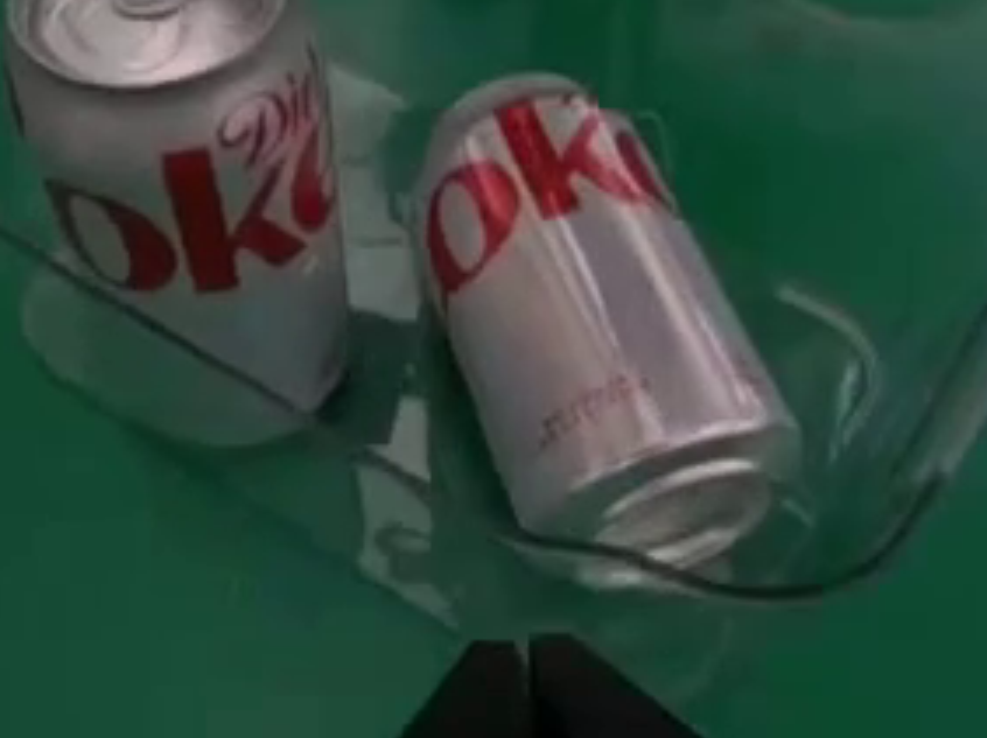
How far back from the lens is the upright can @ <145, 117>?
~22.1 centimetres
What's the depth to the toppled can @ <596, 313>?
~25.1 centimetres
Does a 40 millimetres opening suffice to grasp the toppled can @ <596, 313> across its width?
No
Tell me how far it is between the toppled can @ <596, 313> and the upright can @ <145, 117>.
~10.3 centimetres
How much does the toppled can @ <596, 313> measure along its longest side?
~13.2 centimetres
